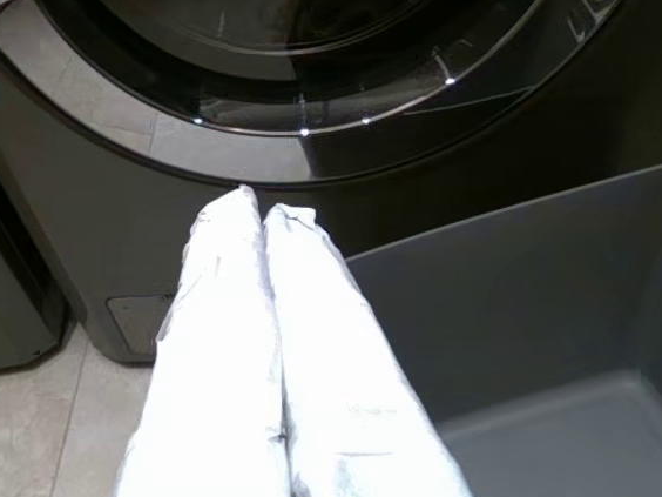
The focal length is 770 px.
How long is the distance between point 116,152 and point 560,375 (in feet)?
1.70

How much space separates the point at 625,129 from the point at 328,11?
29.3 cm

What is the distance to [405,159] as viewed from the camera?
27.87 inches

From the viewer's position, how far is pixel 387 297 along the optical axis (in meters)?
0.70

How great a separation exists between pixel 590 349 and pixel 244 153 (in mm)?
419

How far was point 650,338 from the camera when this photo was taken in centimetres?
83.2

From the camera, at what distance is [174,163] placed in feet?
2.28

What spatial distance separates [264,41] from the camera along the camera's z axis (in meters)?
0.63

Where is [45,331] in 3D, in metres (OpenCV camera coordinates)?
(-0.374, 0.109, 0.958)

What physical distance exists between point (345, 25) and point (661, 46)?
0.830 feet

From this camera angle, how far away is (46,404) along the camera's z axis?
0.95 m

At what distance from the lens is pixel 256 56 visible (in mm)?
639

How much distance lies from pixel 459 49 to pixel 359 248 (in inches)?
9.56

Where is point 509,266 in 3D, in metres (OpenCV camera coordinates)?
(0.153, 0.016, 0.721)

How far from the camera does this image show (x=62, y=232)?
0.78 metres

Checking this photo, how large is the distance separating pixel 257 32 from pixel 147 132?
0.13 m

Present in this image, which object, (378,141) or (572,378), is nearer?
(378,141)

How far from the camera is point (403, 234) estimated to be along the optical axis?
0.80 m

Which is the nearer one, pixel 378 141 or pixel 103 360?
pixel 378 141

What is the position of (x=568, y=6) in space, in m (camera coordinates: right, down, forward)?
(0.173, -0.181, 0.621)

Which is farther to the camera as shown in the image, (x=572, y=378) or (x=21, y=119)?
(x=572, y=378)
